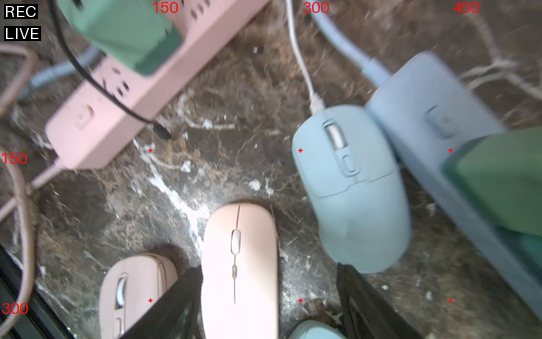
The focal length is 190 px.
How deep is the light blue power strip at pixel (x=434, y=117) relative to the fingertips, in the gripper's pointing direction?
5.1 centimeters
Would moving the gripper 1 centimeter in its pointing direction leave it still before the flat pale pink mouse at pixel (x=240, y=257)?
yes
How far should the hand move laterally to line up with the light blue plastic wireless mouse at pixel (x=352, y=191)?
right: 4.7 centimeters
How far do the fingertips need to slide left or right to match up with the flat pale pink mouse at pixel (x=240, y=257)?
left: 2.1 centimeters
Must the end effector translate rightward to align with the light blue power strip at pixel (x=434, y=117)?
yes
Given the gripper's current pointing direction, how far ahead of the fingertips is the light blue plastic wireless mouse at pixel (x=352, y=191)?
3.2 centimeters
